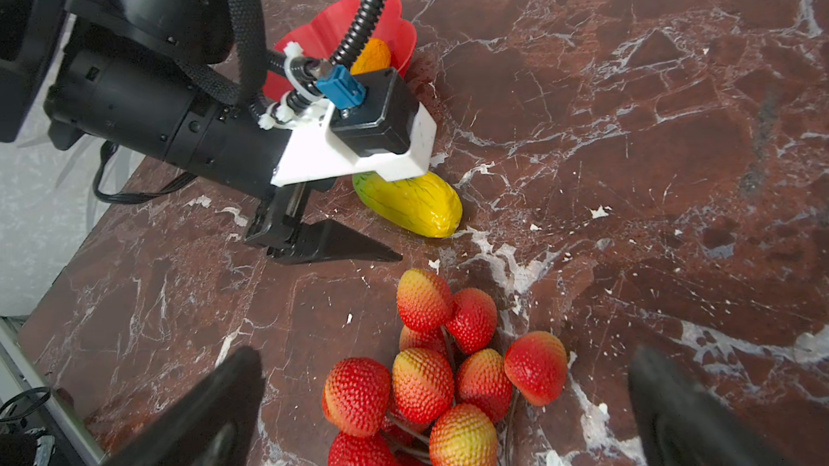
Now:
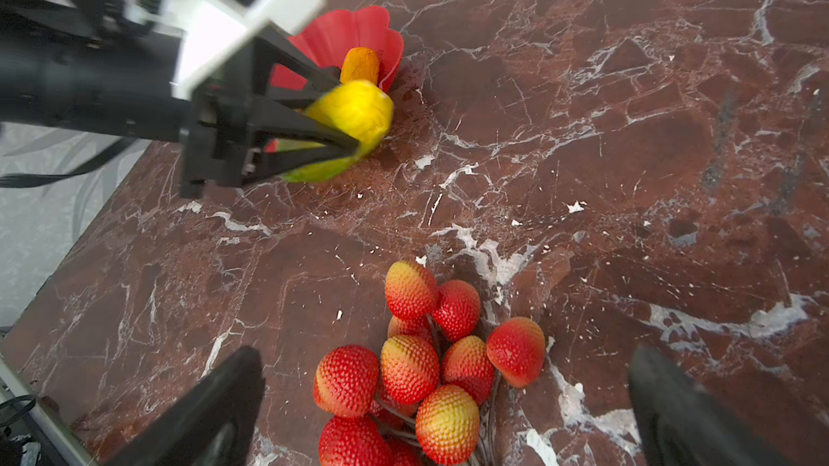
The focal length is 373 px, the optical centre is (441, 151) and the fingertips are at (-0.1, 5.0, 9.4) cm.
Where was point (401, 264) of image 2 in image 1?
[413, 272]
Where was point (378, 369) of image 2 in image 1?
[390, 385]
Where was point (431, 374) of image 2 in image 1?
[445, 392]
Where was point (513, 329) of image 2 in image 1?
[533, 346]
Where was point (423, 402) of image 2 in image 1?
[438, 423]
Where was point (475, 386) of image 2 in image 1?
[492, 405]
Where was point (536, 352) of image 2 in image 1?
[557, 370]
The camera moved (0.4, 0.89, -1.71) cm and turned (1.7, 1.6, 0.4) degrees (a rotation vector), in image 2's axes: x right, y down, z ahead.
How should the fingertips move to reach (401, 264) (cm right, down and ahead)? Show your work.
In image 1: (413, 272)
Lens distortion: small
Corrected for the turn = (413, 272) rotated by (-1.7, -1.6, -0.4) degrees = (403, 285)
Shift in y = 285 - 264 = 21 px
Pixels from centre = 285 - 151 = 134 px
Depth = (focal length · move down - pixels from centre · move ahead) / shift = (373 · 0.89 - 134 · (-1.71)) / 21 = (331.97 - (-229.14)) / 21 = 561.11 / 21 = 26.7 cm
Right of the camera ≈ -2.9 cm
Down from the camera ≈ 7.5 cm
Offset = (right, down, depth) - fingertips = (-2.9, 7.5, 26.7) - (-0.1, 5.0, 9.4) = (-2.8, 2.5, 17.3) cm
Between the fingers? no
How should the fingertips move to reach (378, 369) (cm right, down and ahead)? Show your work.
In image 1: (390, 385)
Lens distortion: small
Corrected for the turn = (390, 385) rotated by (-1.7, -1.6, -0.4) degrees = (380, 402)
Shift in y = 402 - 369 = 33 px
Pixels from centre = 402 - 151 = 251 px
Depth = (focal length · move down - pixels from centre · move ahead) / shift = (373 · 0.89 - 251 · (-1.71)) / 33 = (331.97 - (-429.21)) / 33 = 761.18 / 33 = 23.1 cm
Right of the camera ≈ -3.9 cm
Down from the camera ≈ 12.7 cm
Offset = (right, down, depth) - fingertips = (-3.9, 12.7, 23.1) - (-0.1, 5.0, 9.4) = (-3.8, 7.7, 13.7) cm
Between the fingers? no
